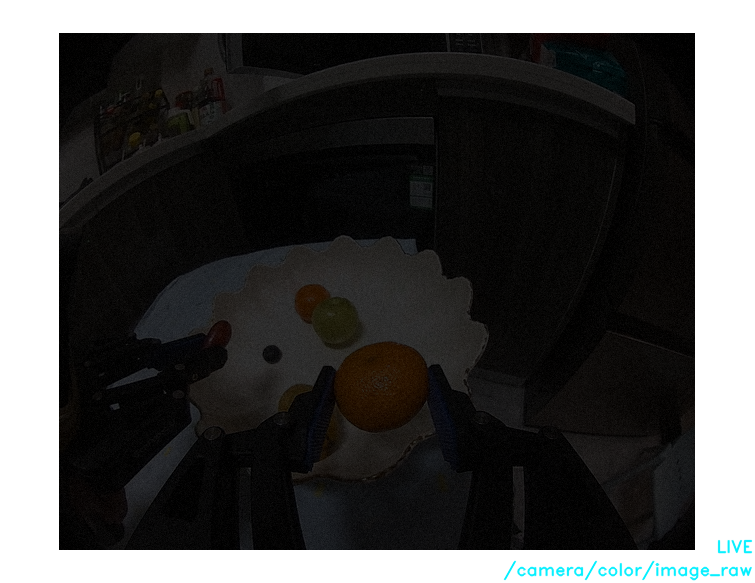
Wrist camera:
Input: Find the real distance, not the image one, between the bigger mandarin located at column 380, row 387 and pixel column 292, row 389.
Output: roughly 125 mm
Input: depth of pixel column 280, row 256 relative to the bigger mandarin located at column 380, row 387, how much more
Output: roughly 322 mm
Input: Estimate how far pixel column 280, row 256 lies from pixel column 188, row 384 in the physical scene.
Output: roughly 354 mm
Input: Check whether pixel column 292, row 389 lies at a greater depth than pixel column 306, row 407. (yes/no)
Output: yes
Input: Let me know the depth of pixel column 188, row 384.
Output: roughly 101 mm
